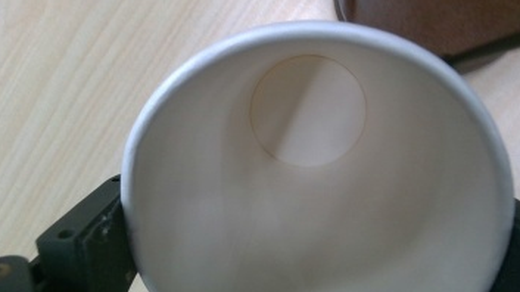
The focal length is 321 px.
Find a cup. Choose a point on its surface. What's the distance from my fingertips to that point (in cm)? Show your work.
Where the fingertips would meet: pixel (285, 183), depth ≈ 11.4 cm
Cup: pixel (312, 207), depth ≈ 12.9 cm
Forward = object depth - fingertip depth = 12.9 - 11.4 = 1.5 cm
Right of the fingertips ≈ 1.3 cm
Down from the fingertips ≈ 1.1 cm
Distance = √(forward² + right² + down²) = √(1.5² + 1.3² + 1.1²) = 2.3 cm
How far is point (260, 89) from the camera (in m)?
0.15
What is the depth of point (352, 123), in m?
0.15
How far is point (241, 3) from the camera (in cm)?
18.7
